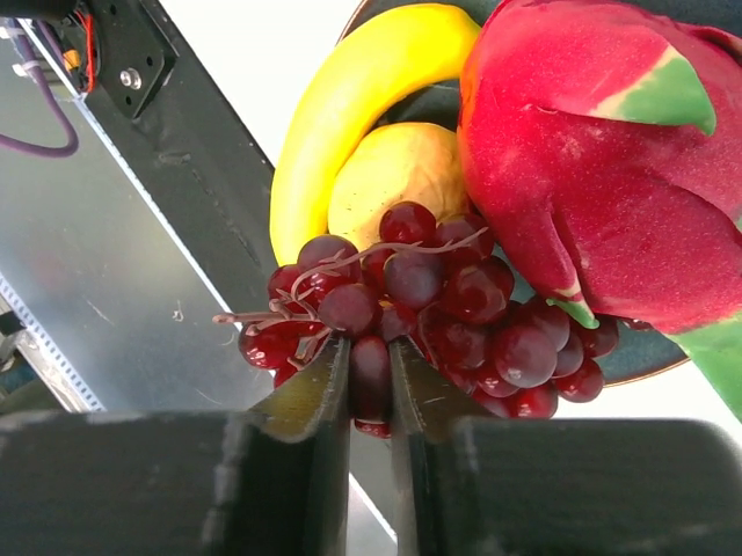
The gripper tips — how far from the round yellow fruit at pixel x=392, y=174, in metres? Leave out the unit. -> 0.069
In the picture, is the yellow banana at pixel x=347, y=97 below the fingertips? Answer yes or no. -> no
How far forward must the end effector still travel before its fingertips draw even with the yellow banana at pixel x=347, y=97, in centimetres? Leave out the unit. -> 10.0
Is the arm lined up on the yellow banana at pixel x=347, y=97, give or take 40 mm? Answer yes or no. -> yes
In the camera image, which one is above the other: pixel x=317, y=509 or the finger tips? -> the finger tips
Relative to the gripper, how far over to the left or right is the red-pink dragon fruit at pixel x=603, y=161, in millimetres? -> right: 61
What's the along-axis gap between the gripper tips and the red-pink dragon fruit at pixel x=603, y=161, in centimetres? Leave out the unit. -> 1.8
